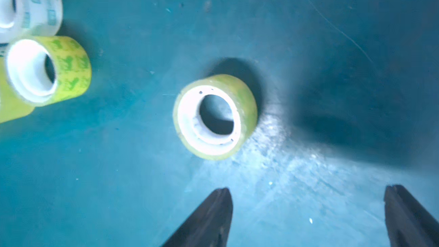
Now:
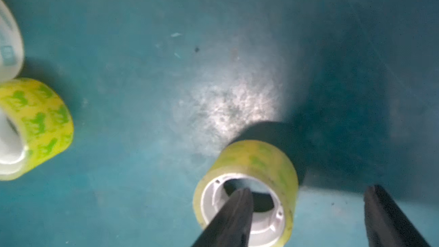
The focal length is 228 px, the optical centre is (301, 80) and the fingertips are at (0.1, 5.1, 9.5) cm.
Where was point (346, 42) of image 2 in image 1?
out of view
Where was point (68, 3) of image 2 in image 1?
out of view
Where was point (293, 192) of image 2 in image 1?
[252, 113]
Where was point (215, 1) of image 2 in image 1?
out of view
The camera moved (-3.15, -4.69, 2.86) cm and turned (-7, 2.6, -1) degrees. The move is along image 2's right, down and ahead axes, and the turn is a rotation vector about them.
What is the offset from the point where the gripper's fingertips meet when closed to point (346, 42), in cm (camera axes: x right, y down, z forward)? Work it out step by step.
Same point in image 1: out of view, so can't triangulate
Depth by eye ≈ 9.1 cm
Right of the camera = (x - centre x) × depth / focal length = (346 - 301) × 9.1 / 228 = 1.8 cm
Down from the camera = (y - centre y) × depth / focal length = (42 - 80) × 9.1 / 228 = -1.5 cm
Offset = (right, down, depth) - fingertips = (1.8, -1.5, 9.1) - (0.1, 5.1, 9.5) = (1.7, -6.6, -0.4) cm
Between the fingers? no
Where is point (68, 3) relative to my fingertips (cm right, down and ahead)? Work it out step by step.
Same point in image 1: out of view, so can't triangulate
Depth by eye ≈ 9.8 cm
Right of the camera ≈ -10.1 cm
Down from the camera ≈ -3.1 cm
Offset = (right, down, depth) - fingertips = (-10.1, -3.1, 9.8) - (0.1, 5.1, 9.5) = (-10.2, -8.2, 0.3) cm
Between the fingers? no
